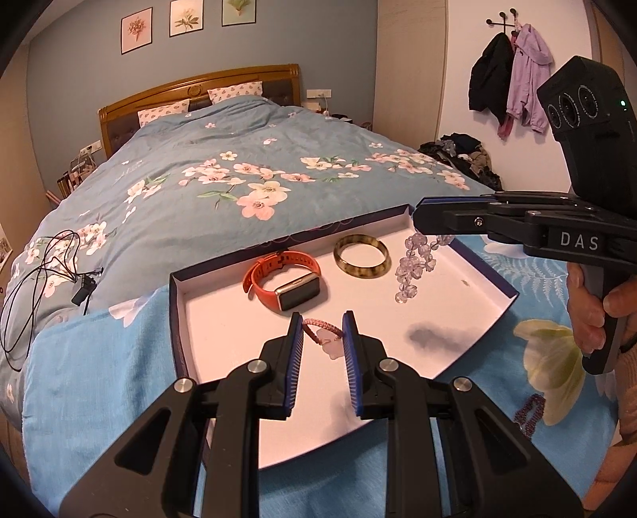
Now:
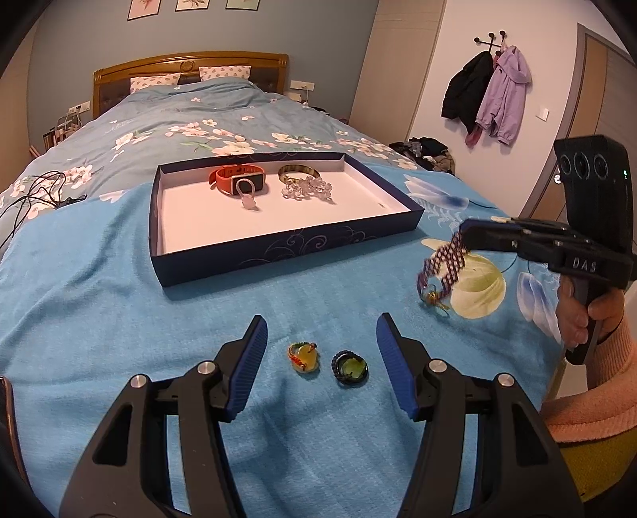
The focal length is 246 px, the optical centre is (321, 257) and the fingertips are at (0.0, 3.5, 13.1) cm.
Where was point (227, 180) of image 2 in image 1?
[271, 294]
